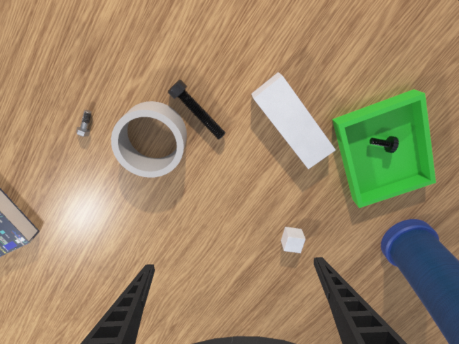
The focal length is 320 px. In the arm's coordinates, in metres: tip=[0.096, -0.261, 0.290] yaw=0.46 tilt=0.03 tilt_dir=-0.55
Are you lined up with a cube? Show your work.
Cube: pixel (292, 239)
Going straight down, the gripper lands at: (224, 111)
Error right in the image ≈ 0.100 m
Error up in the image ≈ -0.207 m
Image right, in the arm's axes = (cos(yaw), sin(yaw)) = (cos(0.46), sin(0.46)) = (0.896, 0.444)
Image up, in the arm's axes = (-sin(yaw), cos(yaw)) = (-0.444, 0.896)
Move = error right · image right + error up · image up = 0.100 · (0.896, 0.444) + (-0.207) · (-0.444, 0.896) = (0.182, -0.141) m
Target = tip + move = (0.096, -0.261) + (0.182, -0.141) = (0.278, -0.402) m
Distance to move = √(0.182² + (-0.141)²) = 0.230 m
Lined up (within 0.02 m)? 0.230 ≥ 0.02, so no
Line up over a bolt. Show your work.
Bolt: pixel (196, 108)
Going straight down, the gripper lands at: (224, 111)
Error right in the image ≈ -0.037 m
Error up in the image ≈ 0.011 m
Image right, in the arm's axes = (cos(yaw), sin(yaw)) = (cos(0.46), sin(0.46)) = (0.896, 0.444)
Image up, in the arm's axes = (-sin(yaw), cos(yaw)) = (-0.444, 0.896)
Move = error right · image right + error up · image up = -0.037 · (0.896, 0.444) + 0.011 · (-0.444, 0.896) = (-0.038, -0.007) m
Target = tip + move = (0.096, -0.261) + (-0.038, -0.007) = (0.058, -0.268) m
Distance to move = √((-0.038)² + (-0.007)²) = 0.039 m
Lined up already (within 0.02 m)? 0.039 ≥ 0.02, so no
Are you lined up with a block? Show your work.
Block: pixel (292, 120)
Going straight down, the gripper lands at: (224, 111)
Error right in the image ≈ 0.091 m
Error up in the image ≈ -0.010 m
Image right, in the arm's axes = (cos(yaw), sin(yaw)) = (cos(0.46), sin(0.46)) = (0.896, 0.444)
Image up, in the arm's axes = (-sin(yaw), cos(yaw)) = (-0.444, 0.896)
Move = error right · image right + error up · image up = 0.091 · (0.896, 0.444) + (-0.010) · (-0.444, 0.896) = (0.086, 0.031) m
Target = tip + move = (0.096, -0.261) + (0.086, 0.031) = (0.182, -0.230) m
Distance to move = √(0.086² + 0.031²) = 0.091 m
Lined up (within 0.02 m)? 0.091 ≥ 0.02, so no
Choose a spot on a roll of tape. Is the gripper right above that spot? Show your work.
Roll of tape: pixel (136, 158)
Going straight down, the gripper lands at: (224, 111)
Error right in the image ≈ -0.127 m
Error up in the image ≈ -0.055 m
Image right, in the arm's axes = (cos(yaw), sin(yaw)) = (cos(0.46), sin(0.46)) = (0.896, 0.444)
Image up, in the arm's axes = (-sin(yaw), cos(yaw)) = (-0.444, 0.896)
Move = error right · image right + error up · image up = -0.127 · (0.896, 0.444) + (-0.055) · (-0.444, 0.896) = (-0.089, -0.106) m
Target = tip + move = (0.096, -0.261) + (-0.089, -0.106) = (0.007, -0.367) m
Distance to move = √((-0.089)² + (-0.106)²) = 0.138 m
Lined up (within 0.02 m)? 0.138 ≥ 0.02, so no
